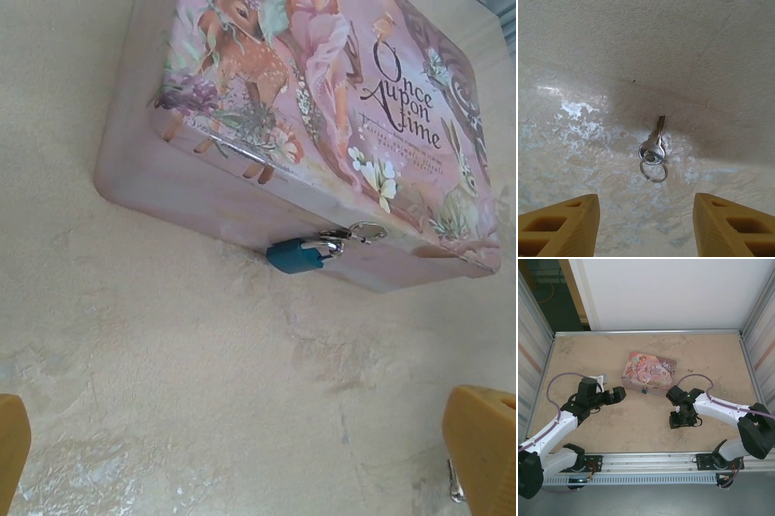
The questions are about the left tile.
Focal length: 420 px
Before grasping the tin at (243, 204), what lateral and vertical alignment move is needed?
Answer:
right by 0.6 cm; up by 0.5 cm
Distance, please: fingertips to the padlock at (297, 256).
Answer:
15.3 cm
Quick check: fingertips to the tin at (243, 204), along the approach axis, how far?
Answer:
12.2 cm
